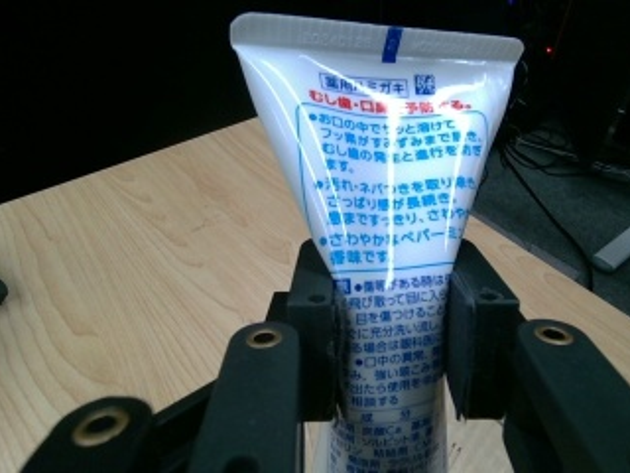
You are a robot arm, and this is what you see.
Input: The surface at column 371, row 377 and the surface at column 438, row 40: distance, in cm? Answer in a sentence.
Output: The straight-line distance between the surface at column 371, row 377 and the surface at column 438, row 40 is 6.9 cm.
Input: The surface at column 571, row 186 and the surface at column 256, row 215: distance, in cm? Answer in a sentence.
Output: The straight-line distance between the surface at column 571, row 186 and the surface at column 256, row 215 is 159.2 cm.
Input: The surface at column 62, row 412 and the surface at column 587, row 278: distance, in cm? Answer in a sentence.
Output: The straight-line distance between the surface at column 62, row 412 and the surface at column 587, row 278 is 140.3 cm.
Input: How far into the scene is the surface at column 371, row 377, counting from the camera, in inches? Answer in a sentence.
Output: The camera is separated from the surface at column 371, row 377 by 3.3 in.
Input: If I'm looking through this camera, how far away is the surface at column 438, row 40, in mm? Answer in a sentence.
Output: Relative to the camera, the surface at column 438, row 40 sits at a depth of 85 mm.
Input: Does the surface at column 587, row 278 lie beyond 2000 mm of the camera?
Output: No
